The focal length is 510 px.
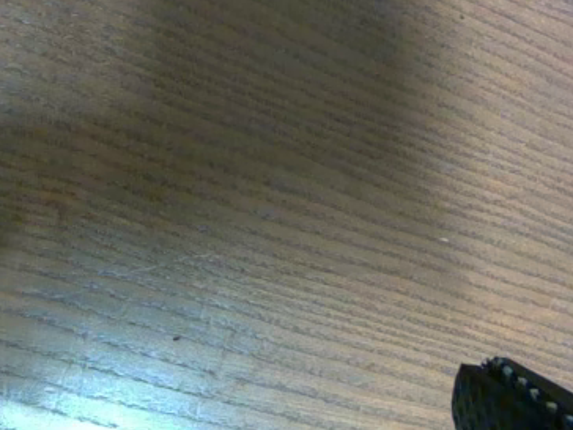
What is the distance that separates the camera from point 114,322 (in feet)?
0.44

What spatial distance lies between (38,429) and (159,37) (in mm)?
108

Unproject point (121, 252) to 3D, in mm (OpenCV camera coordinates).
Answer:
(-44, 10, 132)

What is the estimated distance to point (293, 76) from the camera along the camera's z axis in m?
0.14

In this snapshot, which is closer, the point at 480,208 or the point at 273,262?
the point at 273,262

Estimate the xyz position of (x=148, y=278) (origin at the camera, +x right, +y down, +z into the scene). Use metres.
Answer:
(-0.037, 0.017, 0.135)

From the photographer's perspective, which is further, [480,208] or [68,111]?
[480,208]

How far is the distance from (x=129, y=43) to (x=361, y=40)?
6.5 centimetres

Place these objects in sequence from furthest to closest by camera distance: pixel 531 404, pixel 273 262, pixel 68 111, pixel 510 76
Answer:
1. pixel 510 76
2. pixel 273 262
3. pixel 68 111
4. pixel 531 404

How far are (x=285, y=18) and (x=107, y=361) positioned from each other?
0.10 meters

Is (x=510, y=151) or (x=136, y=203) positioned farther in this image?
(x=510, y=151)

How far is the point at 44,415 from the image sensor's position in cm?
12.9

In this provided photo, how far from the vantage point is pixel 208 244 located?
14.0 centimetres

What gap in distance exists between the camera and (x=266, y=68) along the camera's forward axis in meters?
0.14

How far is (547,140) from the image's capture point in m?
0.17

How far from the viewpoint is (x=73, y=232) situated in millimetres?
127

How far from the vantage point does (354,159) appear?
0.15 m

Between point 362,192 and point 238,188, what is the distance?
38mm

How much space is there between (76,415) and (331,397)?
0.07 meters

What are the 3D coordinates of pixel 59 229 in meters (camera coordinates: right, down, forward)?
(-0.058, 0.004, 0.126)

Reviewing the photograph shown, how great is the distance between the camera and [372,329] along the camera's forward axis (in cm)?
15.9

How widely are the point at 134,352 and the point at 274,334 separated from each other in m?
0.04

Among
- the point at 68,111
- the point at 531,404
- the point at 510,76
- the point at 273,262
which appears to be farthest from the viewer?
the point at 510,76
